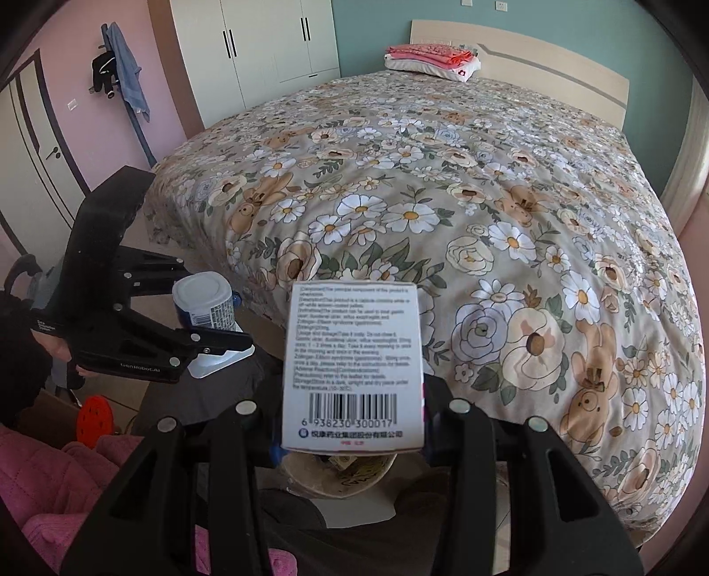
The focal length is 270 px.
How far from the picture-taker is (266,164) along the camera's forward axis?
0.54 meters

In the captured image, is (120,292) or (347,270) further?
(347,270)

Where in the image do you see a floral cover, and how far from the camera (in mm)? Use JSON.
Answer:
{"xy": [465, 212], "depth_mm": 377}

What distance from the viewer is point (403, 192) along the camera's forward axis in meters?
0.42

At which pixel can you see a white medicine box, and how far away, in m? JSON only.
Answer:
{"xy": [352, 367], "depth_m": 0.078}

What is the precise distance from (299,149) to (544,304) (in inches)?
23.30

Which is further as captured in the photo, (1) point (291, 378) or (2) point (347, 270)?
(2) point (347, 270)

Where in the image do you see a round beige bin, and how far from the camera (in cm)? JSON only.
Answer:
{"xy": [341, 476], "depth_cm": 52.0}

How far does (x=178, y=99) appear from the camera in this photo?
1548 mm

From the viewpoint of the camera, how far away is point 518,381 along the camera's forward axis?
23.5 cm

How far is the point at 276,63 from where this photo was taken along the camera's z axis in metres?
1.69

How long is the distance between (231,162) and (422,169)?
0.47 meters

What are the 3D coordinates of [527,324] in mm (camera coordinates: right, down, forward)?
(195, 37, 254)

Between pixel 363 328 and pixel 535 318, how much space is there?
267 millimetres

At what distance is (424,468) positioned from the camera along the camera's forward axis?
61.9cm

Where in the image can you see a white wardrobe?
[257, 44]

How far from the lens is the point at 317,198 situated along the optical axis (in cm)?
43.0

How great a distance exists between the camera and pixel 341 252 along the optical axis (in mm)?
361

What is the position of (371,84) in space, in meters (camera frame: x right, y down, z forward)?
(0.111, -1.142, 1.196)

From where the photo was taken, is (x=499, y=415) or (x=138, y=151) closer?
(x=499, y=415)

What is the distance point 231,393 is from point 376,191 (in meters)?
0.42
